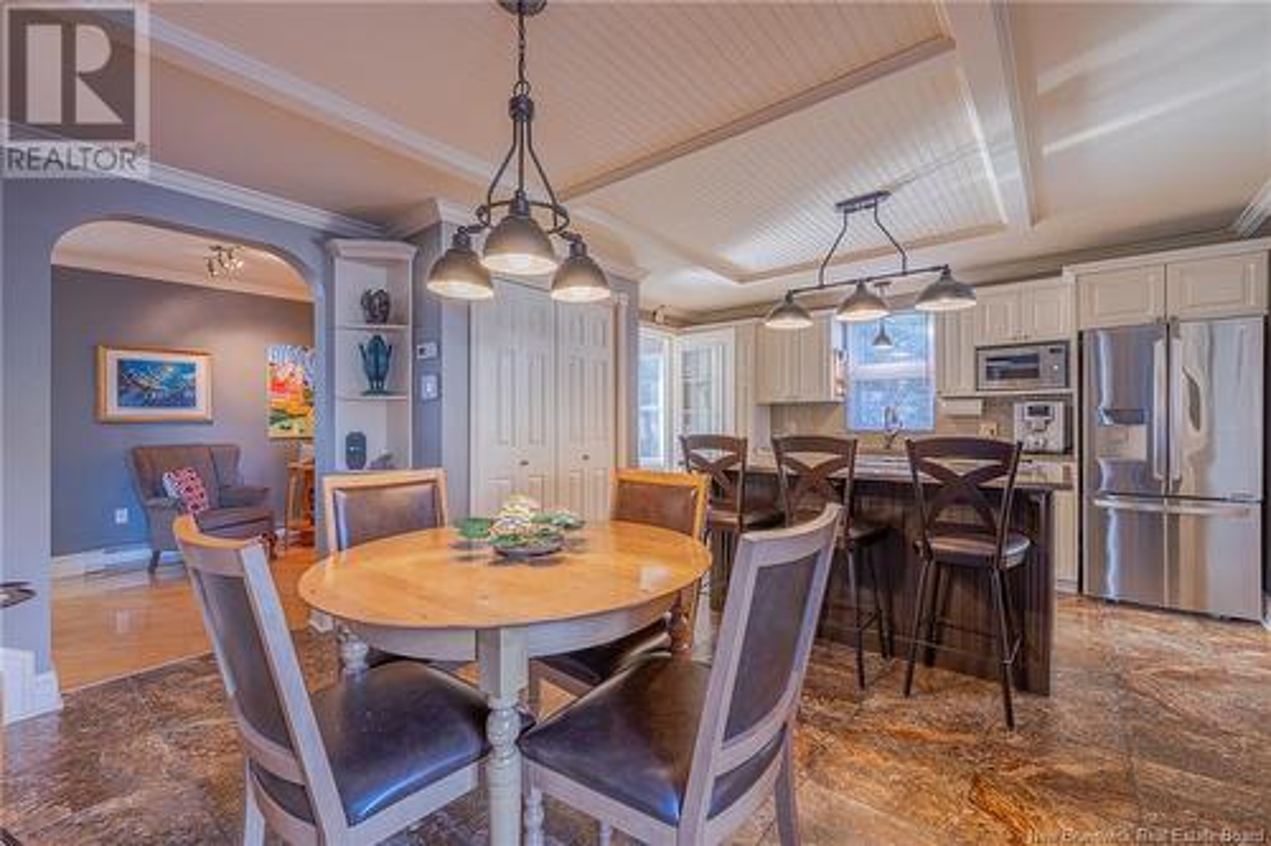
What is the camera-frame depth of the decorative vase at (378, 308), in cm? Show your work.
Opposite edges: (377, 288), (377, 324)
Physical span parallel to the image plane ≈ 22.0 cm
Apparent span = 324 - 288 = 36 px
Focal length ≈ 580 px
Depth = focal length * physical span / apparent span = 580 * 22.0 / 36 = 354.4 cm
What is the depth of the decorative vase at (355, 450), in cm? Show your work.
Opposite edges: (355, 430), (356, 470)
Physical span parallel to the image plane ≈ 23.9 cm
Apparent span = sqrt((356 - 355)^2 + (470 - 430)^2) = 40 px
Depth = focal length * physical span / apparent span = 580 * 23.9 / 40 = 346.6 cm
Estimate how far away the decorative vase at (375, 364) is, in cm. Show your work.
Opposite edges: (375, 333), (375, 394)
Physical span parallel to the image plane ≈ 36.7 cm
Apparent span = 394 - 333 = 61 px
Depth = focal length * physical span / apparent span = 580 * 36.7 / 61 = 349.0 cm
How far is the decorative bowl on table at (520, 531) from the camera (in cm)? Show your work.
Opposite edges: (482, 529), (580, 529)
Physical span parallel to the image plane ≈ 29.3 cm
Apparent span = 580 - 482 = 98 px
Depth = focal length * physical span / apparent span = 580 * 29.3 / 98 = 173.4 cm
